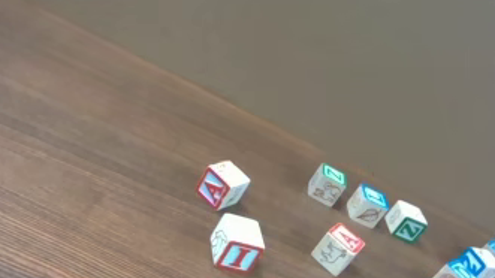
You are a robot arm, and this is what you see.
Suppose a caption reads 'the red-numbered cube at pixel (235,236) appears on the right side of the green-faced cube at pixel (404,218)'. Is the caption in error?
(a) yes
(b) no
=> (a) yes
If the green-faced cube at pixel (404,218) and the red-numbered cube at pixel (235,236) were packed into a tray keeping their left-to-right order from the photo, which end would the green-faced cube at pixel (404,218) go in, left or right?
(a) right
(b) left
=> (a) right
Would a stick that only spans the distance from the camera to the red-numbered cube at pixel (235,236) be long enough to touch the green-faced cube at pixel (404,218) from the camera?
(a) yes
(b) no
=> (b) no
